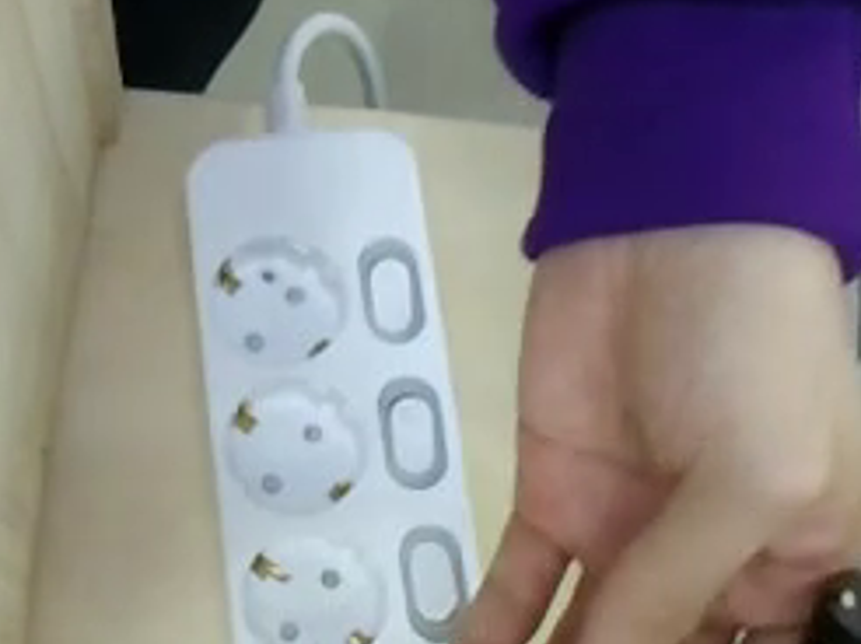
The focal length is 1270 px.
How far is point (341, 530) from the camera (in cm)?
33.8
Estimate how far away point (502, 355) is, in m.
0.403
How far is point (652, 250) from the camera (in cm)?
25.9
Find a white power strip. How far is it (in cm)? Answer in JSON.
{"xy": [348, 537], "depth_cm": 33.8}
